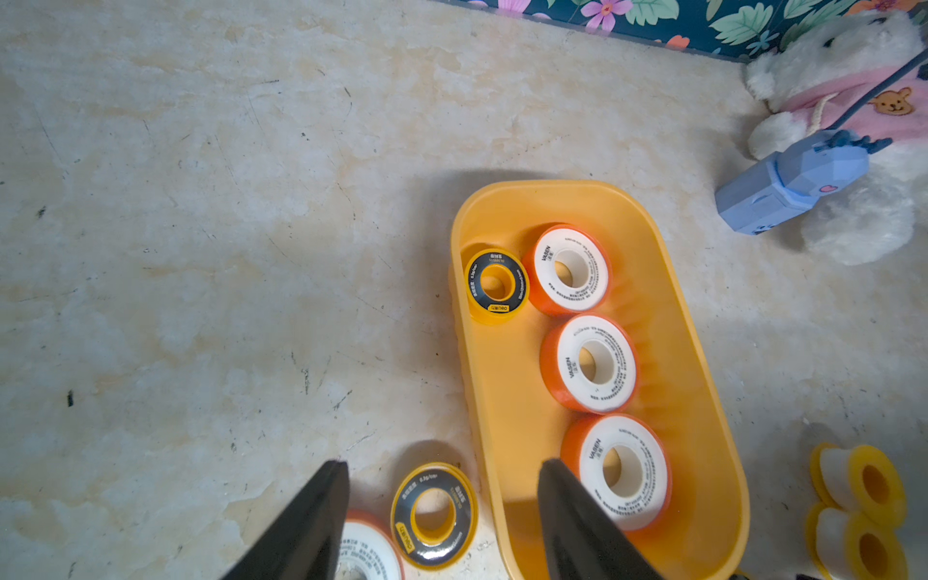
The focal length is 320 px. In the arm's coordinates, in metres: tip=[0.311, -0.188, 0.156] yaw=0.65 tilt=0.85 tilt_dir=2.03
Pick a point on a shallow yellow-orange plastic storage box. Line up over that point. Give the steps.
Shallow yellow-orange plastic storage box: pixel (694, 542)
Where the gripper would land: (408, 444)
Gap right in the image ~ 0.167 m
Gap up in the image ~ -0.051 m
Image right, in the arm's axes = (cos(yaw), sin(yaw)) = (cos(0.65), sin(0.65)) = (0.796, 0.605)
Image up, in the arm's axes = (-sin(yaw), cos(yaw)) = (-0.605, 0.796)
Move = gap right * image right + gap up * image up = 0.167 * (0.796, 0.605) + (-0.051) * (-0.605, 0.796) = (0.164, 0.060) m
Target = tip + move = (0.311, -0.188) + (0.164, 0.060) = (0.475, -0.128) m
Length of the move = sqrt(0.164**2 + 0.060**2) = 0.175 m
Lined up before the move (within 0.02 m)? 0.175 >= 0.02, so no
